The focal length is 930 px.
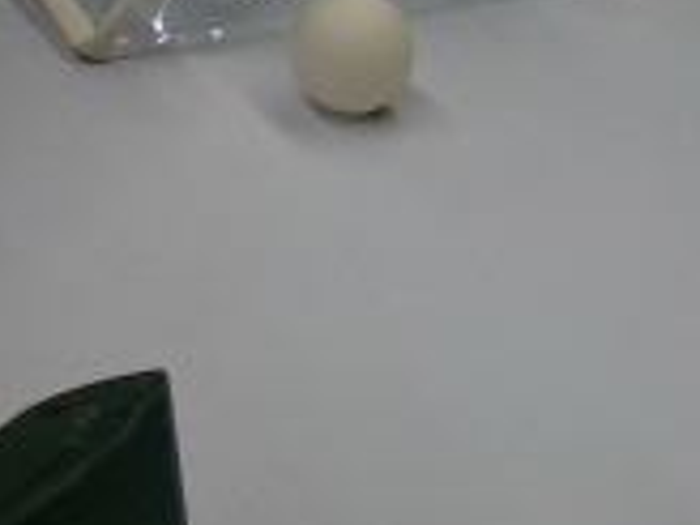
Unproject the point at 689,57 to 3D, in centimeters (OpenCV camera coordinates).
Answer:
(14.1, -8.6, 37.6)

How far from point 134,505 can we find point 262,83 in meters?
0.276

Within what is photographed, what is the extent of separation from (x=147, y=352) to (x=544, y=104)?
17.6cm

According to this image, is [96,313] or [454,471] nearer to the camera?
[454,471]

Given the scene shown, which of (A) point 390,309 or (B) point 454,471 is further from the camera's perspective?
(A) point 390,309

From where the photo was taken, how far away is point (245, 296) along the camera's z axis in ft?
0.829

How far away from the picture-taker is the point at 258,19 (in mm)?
373

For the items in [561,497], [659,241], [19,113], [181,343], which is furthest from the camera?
[19,113]

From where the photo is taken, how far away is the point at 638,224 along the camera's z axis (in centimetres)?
28.6

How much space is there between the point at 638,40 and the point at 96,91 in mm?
211

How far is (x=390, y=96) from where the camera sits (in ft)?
1.030

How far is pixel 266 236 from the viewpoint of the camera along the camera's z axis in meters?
0.273

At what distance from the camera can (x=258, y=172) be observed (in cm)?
29.7

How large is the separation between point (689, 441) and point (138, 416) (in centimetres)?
17.4

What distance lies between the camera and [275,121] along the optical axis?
319 mm

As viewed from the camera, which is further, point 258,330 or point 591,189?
point 591,189

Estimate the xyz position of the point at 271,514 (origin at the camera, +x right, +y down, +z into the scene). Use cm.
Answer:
(-1.6, 5.3, 20.0)

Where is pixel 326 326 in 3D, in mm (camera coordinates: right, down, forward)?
(-5, 17, 245)

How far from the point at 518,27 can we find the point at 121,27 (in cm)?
15.1

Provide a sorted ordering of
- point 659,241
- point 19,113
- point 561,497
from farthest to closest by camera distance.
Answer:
point 19,113 > point 659,241 > point 561,497

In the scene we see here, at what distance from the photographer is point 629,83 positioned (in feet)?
1.166

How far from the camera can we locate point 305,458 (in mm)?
211
